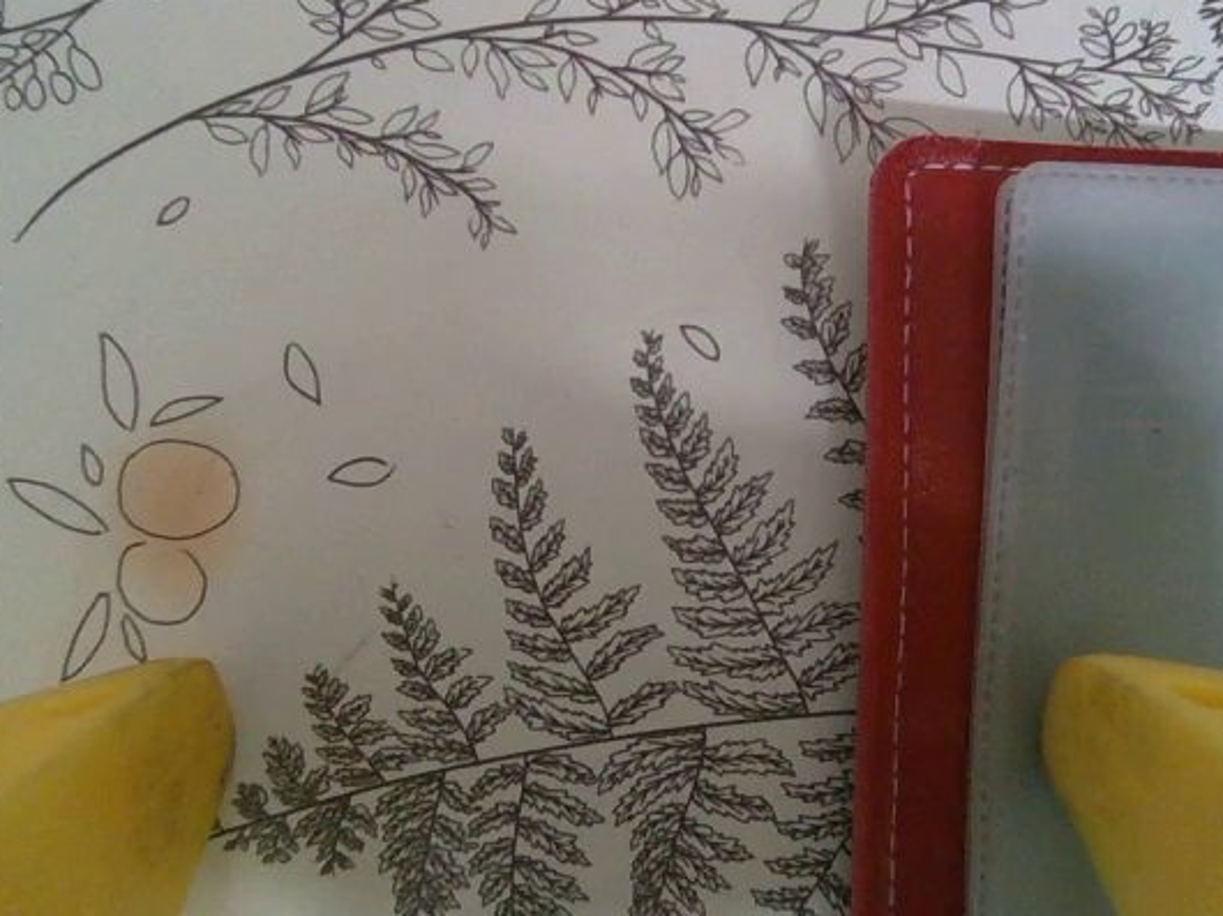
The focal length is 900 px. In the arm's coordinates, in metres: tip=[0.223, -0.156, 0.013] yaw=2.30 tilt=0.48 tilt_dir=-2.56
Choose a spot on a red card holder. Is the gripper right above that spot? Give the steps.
Red card holder: pixel (933, 201)
Where the gripper would land: (670, 680)
Offset right in the picture ≈ 0.026 m
Offset up in the picture ≈ 0.050 m
Picture right, in the arm's axes = (cos(yaw), sin(yaw)) = (cos(2.30), sin(2.30)) = (-0.666, 0.746)
Picture up, in the arm's axes = (-sin(yaw), cos(yaw)) = (-0.746, -0.666)
Move = offset right · picture right + offset up · picture up = 0.026 · (-0.666, 0.746) + 0.050 · (-0.746, -0.666) = (-0.055, -0.014) m
Target = tip + move = (0.223, -0.156) + (-0.055, -0.014) = (0.168, -0.170) m
Length of the move = √((-0.055)² + (-0.014)²) = 0.057 m
Lined up (within 0.02 m)? 0.057 ≥ 0.02, so no
